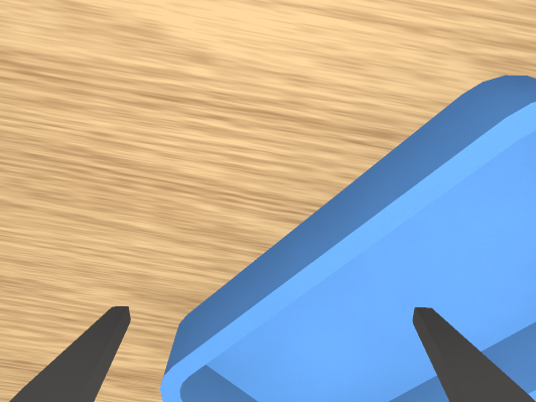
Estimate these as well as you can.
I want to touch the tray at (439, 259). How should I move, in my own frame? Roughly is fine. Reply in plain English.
The end effector reaches the tray at (439, 259) with its fingertips after moving 63 mm right, 21 mm up and 6 mm forward.
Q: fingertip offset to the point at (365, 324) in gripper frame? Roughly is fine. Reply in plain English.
Relative to the gripper's fingertips, the point at (365, 324) is positioned 39 mm right, 12 mm down and 8 mm forward.
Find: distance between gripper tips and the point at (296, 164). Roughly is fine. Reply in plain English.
Right now, the point at (296, 164) is 58 mm from the gripper tips.
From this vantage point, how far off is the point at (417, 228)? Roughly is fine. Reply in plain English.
From the viewpoint of this photo, the point at (417, 228) is 146 mm away.
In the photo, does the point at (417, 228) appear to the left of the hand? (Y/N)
N
